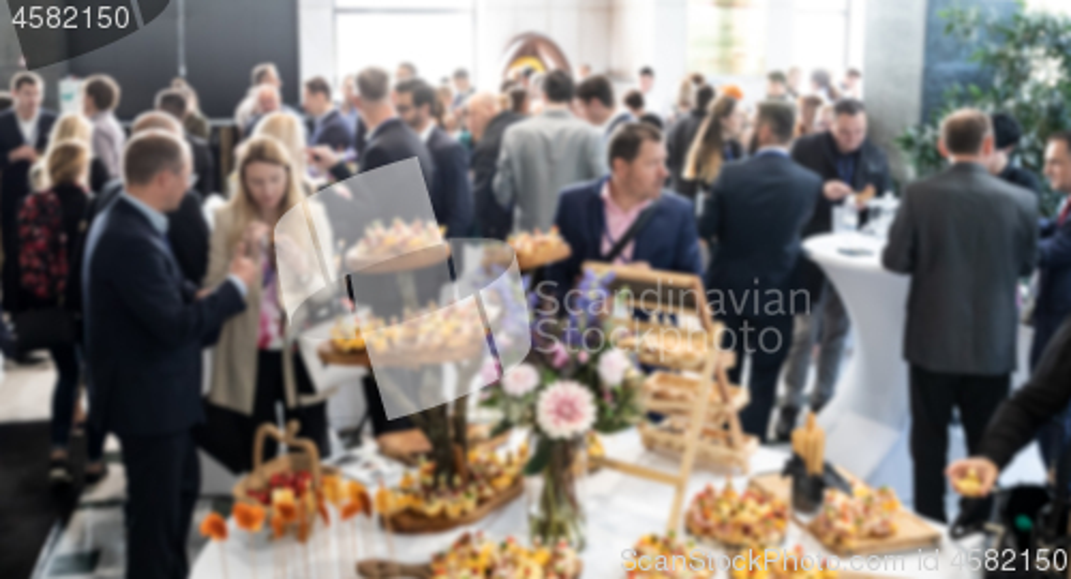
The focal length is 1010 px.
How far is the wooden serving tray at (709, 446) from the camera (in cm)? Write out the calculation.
Endpoints: (638, 427), (753, 453)
Real span ~ 24.4 cm
Span in the image = sqrt((753 - 638)**2 + (453 - 427)**2) = 118 px
Distance = focal length * real span / span in the image = 1010 * 24.4 / 118 = 208.8 cm
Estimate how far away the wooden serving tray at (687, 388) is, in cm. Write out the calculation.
Endpoints: (643, 390), (746, 390)
Real span ~ 21.2 cm
Span in the image = 746 - 643 = 103 px
Distance = focal length * real span / span in the image = 1010 * 21.2 / 103 = 207.9 cm
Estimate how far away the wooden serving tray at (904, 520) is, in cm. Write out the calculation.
Endpoints: (751, 478), (940, 538)
Real span ~ 33.8 cm
Span in the image = sqrt((940 - 751)**2 + (538 - 478)**2) = 198 px
Distance = focal length * real span / span in the image = 1010 * 33.8 / 198 = 172.4 cm
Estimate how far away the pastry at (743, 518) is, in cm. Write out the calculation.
Endpoints: (691, 502), (786, 527)
Real span ~ 17.0 cm
Span in the image = sqrt((786 - 691)**2 + (527 - 502)**2) = 98 px
Distance = focal length * real span / span in the image = 1010 * 17.0 / 98 = 175.2 cm
